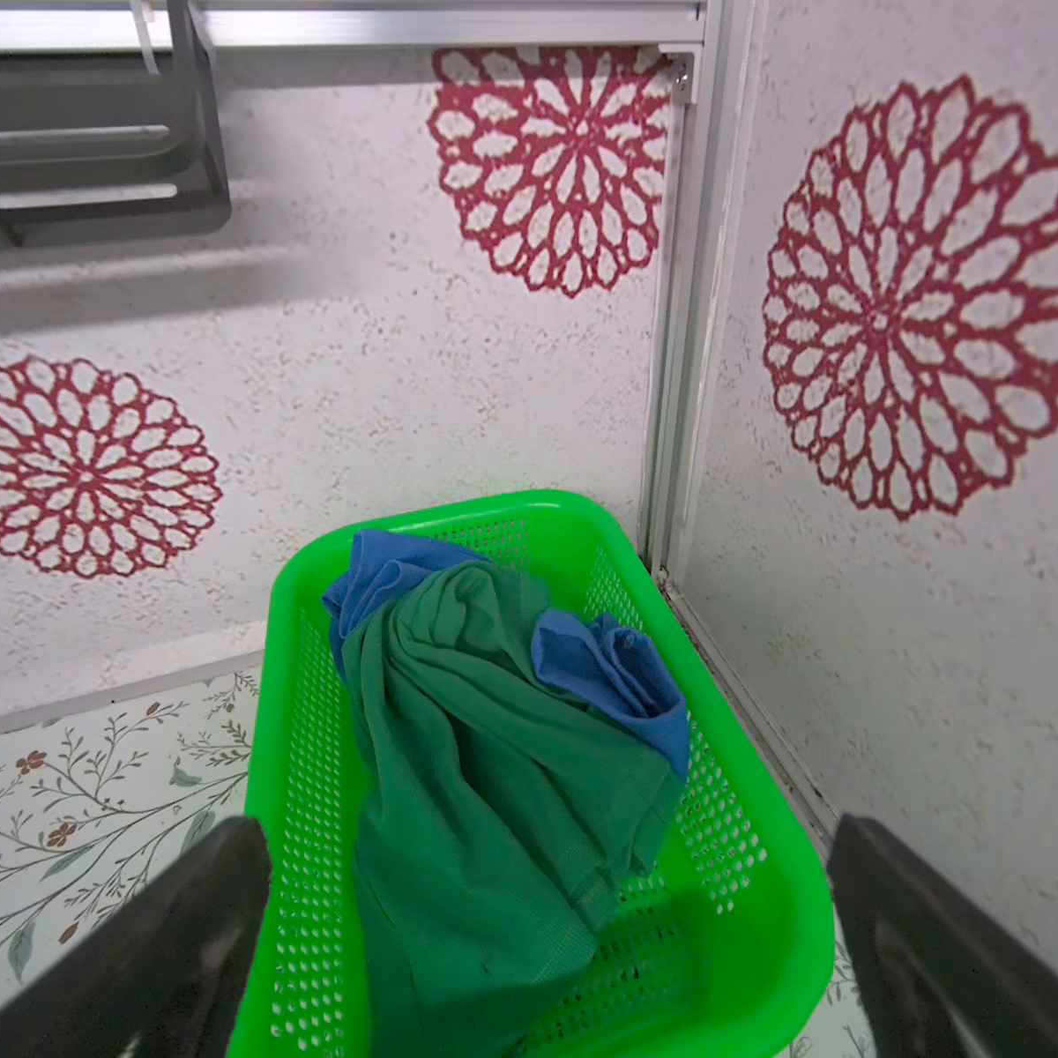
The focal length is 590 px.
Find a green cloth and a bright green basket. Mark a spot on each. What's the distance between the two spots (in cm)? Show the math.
Green cloth: pixel (519, 802), depth ≈ 35.6 cm
Bright green basket: pixel (713, 960), depth ≈ 32.2 cm
Gap across the image ≈ 12.6 cm
Depth gap = 35.6 - 32.2 = 3.4 cm
Total distance = √(gap across the image² + depth gap²) = √(12.6² + 3.4²) = 13.1 cm
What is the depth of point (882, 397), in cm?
33.7
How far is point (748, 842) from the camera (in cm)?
30.8
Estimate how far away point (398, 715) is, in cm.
39.7
